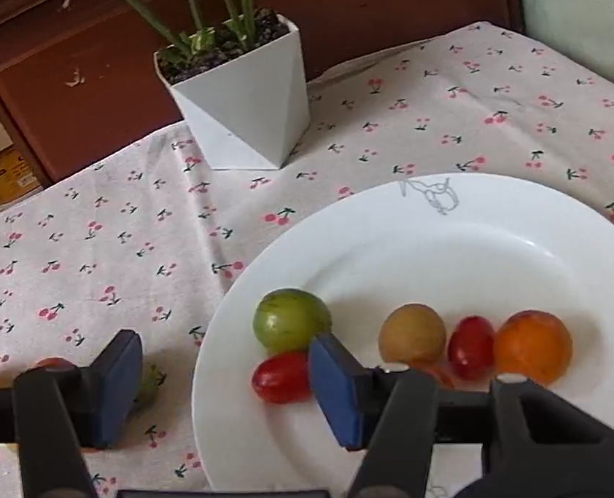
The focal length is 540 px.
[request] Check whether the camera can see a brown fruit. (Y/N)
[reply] Y
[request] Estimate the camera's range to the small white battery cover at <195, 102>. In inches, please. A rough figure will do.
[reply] I don't see the small white battery cover anywhere in the frame.
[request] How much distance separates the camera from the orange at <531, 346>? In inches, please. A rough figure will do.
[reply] 7 in
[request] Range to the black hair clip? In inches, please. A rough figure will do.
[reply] I'd need a view that shows the black hair clip, and this one doesn't.
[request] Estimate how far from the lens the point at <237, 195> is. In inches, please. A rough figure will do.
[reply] 14 in
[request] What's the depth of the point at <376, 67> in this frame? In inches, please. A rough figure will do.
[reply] 16 in
